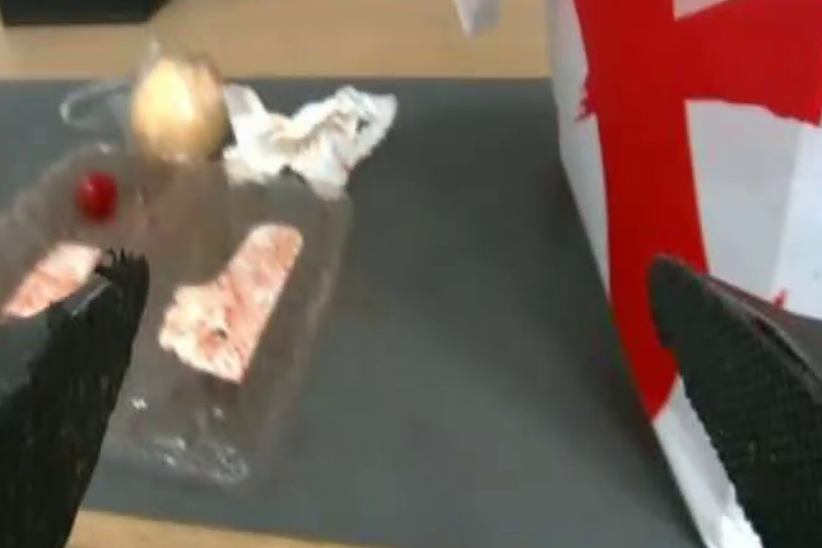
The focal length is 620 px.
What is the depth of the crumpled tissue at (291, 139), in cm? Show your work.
True size: about 11.3 cm
Edge pixels: (235, 138), (380, 141)
Size in the image = sqrt((380 - 235)^2 + (141 - 138)^2) = 145 px
Distance = focal length * true size / size in the image = 620 * 11.3 / 145 = 48.3 cm
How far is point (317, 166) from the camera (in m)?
0.469
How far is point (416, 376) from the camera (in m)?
0.319
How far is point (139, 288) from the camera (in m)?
0.122
